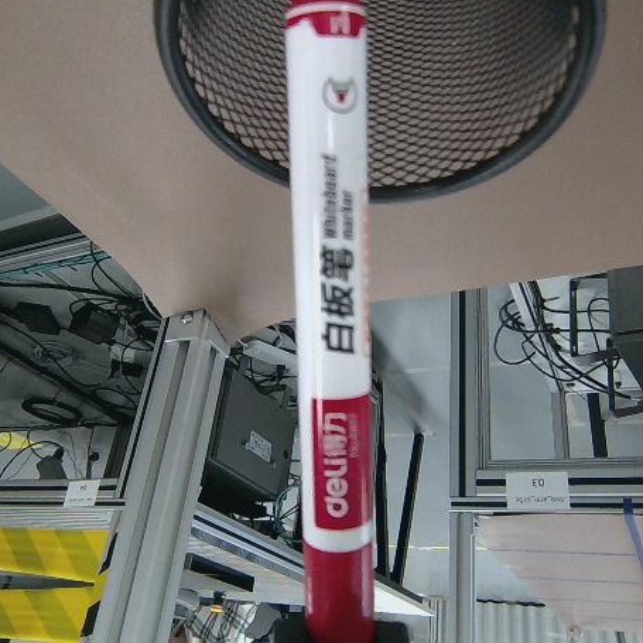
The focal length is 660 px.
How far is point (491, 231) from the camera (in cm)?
33.9
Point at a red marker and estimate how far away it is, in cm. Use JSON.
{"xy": [325, 17], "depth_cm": 10.7}
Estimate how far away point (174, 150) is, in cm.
32.1
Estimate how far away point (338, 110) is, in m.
0.109
